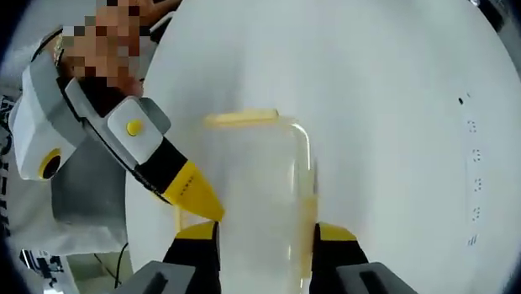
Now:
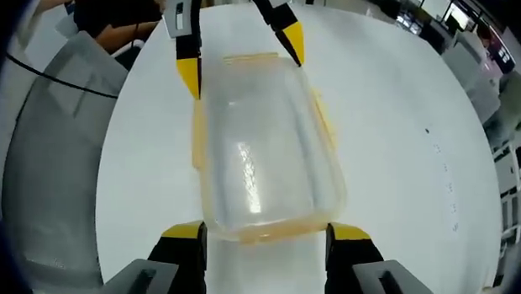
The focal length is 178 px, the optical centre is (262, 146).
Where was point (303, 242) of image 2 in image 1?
[269, 193]
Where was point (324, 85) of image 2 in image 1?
[327, 36]
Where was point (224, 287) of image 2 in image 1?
[200, 220]
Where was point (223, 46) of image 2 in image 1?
[235, 10]
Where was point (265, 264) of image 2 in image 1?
[232, 205]
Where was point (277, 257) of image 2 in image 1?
[243, 202]
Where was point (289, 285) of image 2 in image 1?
[249, 232]
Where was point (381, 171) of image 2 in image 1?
[380, 135]
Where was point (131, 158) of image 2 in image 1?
hidden
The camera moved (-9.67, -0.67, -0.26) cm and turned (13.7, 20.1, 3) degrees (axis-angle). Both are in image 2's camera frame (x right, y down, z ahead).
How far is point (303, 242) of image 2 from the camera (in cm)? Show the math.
Same point in image 1: (269, 193)
Lens distortion: too large to triangulate
Estimated depth ≈ 16.9 cm
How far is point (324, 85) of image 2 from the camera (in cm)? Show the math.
Same point in image 1: (327, 36)
Lens distortion: too large to triangulate
Estimated depth ≈ 26.3 cm
